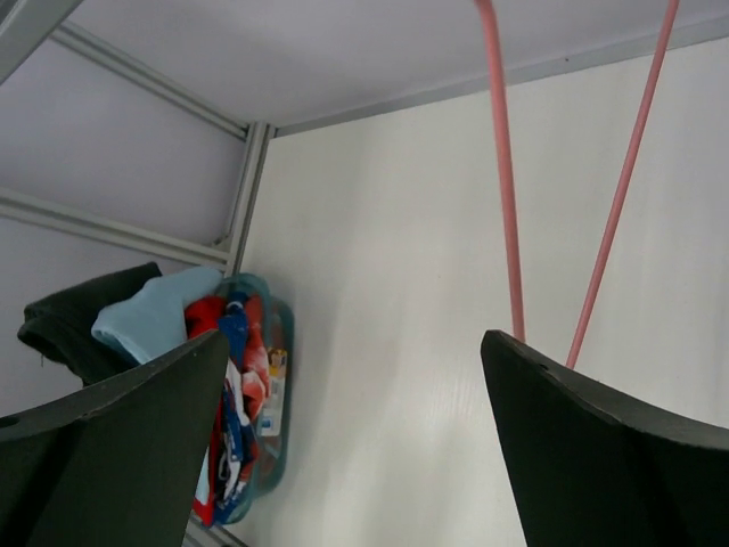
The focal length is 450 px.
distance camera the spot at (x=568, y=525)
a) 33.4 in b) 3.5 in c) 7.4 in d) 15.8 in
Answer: b
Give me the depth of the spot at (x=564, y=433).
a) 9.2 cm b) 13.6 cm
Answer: a
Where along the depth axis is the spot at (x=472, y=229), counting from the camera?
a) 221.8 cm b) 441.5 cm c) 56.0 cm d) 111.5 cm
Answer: c
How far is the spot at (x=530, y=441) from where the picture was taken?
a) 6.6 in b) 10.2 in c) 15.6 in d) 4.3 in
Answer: d
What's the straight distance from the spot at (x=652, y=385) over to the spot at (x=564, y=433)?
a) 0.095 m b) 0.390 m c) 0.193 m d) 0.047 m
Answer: b
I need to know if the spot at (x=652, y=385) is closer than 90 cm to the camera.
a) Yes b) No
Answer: a
